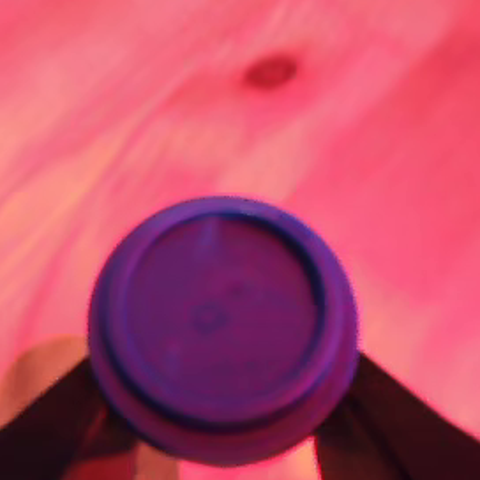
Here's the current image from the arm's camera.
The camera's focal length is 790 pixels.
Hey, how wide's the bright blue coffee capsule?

3 cm.

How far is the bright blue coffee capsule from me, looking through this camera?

9 cm.

